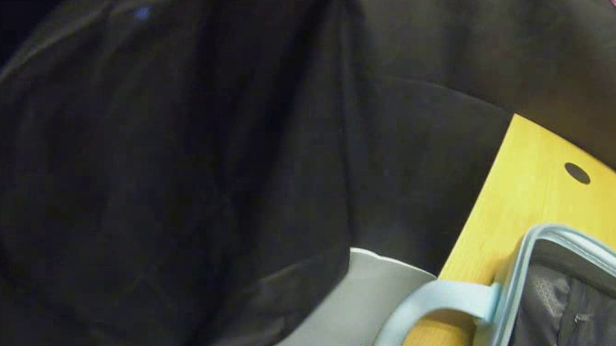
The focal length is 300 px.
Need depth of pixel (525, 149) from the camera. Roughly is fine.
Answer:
0.39 m
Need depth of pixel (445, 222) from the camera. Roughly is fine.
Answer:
0.75 m
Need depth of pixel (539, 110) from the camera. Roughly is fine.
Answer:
0.43 m
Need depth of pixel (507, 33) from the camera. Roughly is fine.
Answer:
0.38 m
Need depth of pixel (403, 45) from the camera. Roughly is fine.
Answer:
0.52 m
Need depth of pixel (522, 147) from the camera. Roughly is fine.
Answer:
0.39 m
